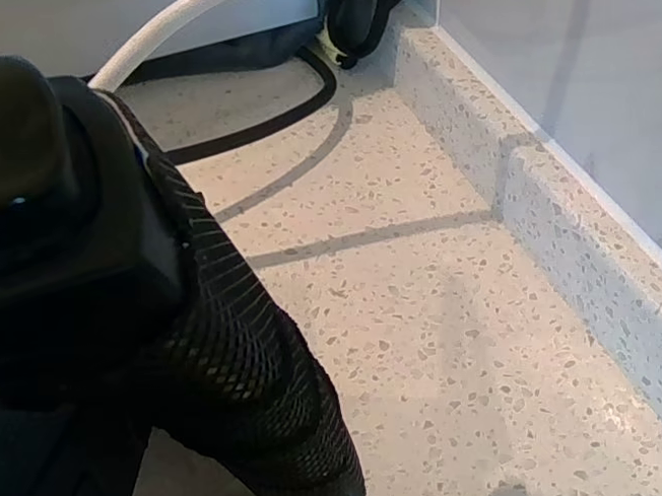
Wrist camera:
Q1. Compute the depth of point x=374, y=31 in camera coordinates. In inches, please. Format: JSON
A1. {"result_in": 13}

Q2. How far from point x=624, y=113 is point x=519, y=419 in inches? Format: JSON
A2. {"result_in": 5}

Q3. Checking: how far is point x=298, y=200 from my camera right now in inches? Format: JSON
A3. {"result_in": 12}

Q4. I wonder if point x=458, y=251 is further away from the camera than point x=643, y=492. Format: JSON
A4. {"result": true}

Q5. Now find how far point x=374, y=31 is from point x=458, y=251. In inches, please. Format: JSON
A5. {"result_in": 5}

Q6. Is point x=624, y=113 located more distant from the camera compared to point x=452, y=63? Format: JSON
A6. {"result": false}

